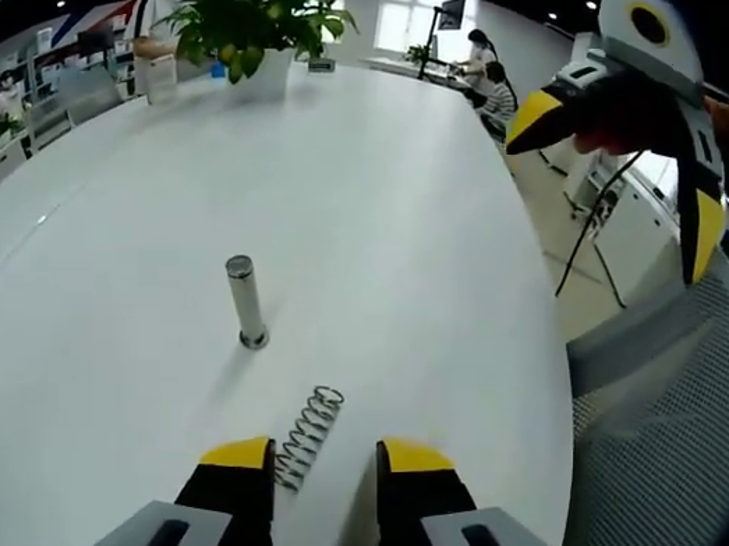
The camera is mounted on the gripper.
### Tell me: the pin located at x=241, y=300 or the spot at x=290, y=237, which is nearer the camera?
The pin located at x=241, y=300.

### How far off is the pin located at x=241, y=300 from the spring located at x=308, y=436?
7.1cm.

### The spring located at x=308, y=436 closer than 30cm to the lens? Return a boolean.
True

